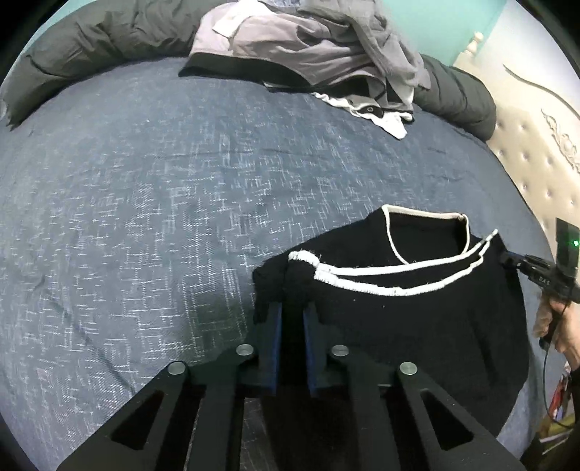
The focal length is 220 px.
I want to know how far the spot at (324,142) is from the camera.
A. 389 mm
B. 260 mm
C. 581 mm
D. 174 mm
B
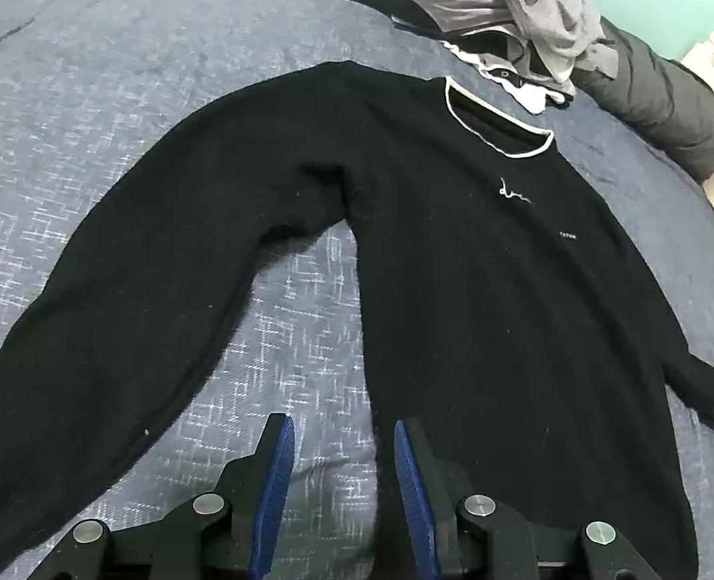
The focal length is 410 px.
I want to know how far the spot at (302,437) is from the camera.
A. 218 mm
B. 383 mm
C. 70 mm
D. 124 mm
A
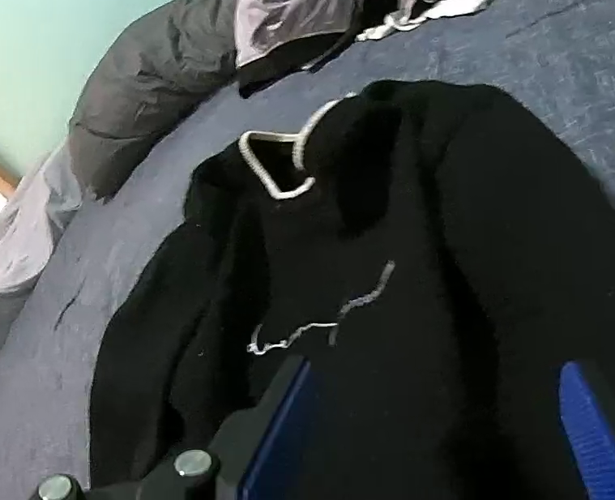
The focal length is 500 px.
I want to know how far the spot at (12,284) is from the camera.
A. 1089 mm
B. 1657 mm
A
